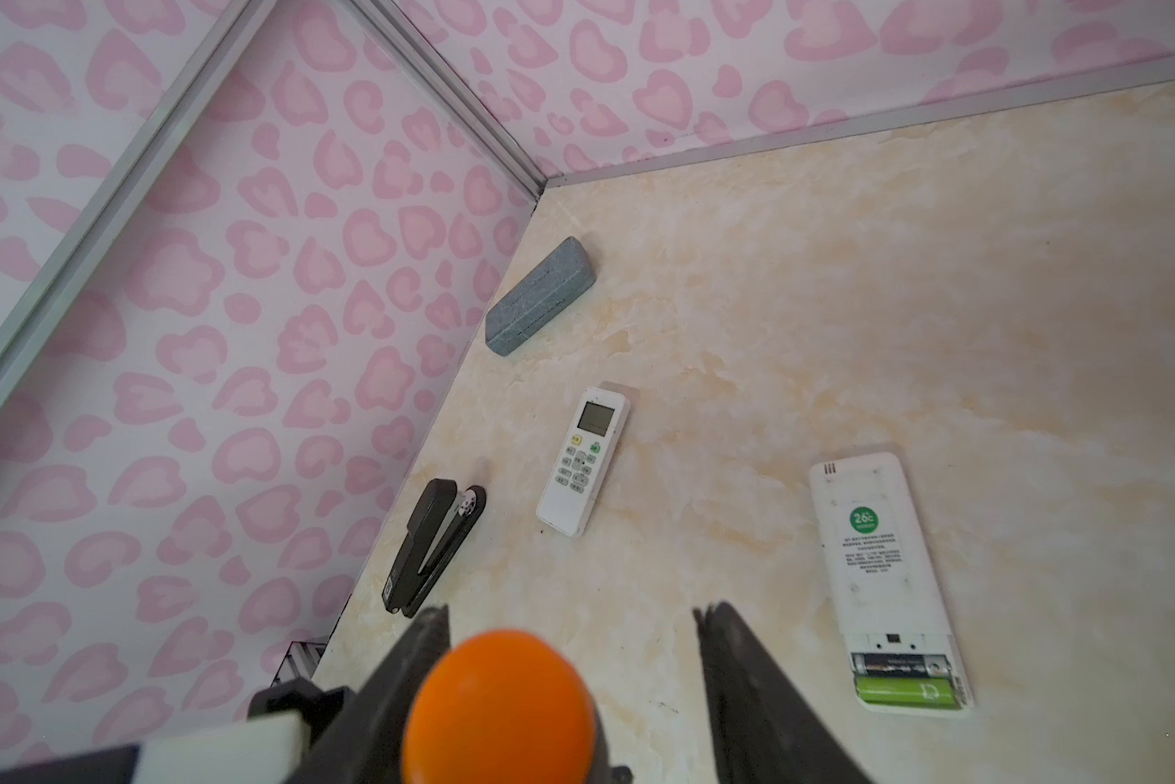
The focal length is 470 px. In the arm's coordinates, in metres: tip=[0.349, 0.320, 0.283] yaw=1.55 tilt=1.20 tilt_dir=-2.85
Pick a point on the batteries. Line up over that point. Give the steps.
Batteries: pixel (908, 693)
Where the gripper would land: (858, 685)
Error right in the image: about 0.023 m
Error up in the image: about -0.005 m
Image right, in the arm's axes = (cos(yaw), sin(yaw)) = (cos(1.55), sin(1.55)) = (0.021, 1.000)
Image up, in the arm's axes = (-sin(yaw), cos(yaw)) = (-1.000, 0.021)
Move = error right * image right + error up * image up = 0.023 * (0.021, 1.000) + (-0.005) * (-1.000, 0.021) = (0.005, 0.023) m
Target = tip + move = (0.349, 0.320) + (0.005, 0.023) = (0.354, 0.343) m
Distance to move = sqrt(0.005^2 + 0.023^2) = 0.024 m
Lined up already (within 0.02 m)? 0.024 >= 0.02, so no
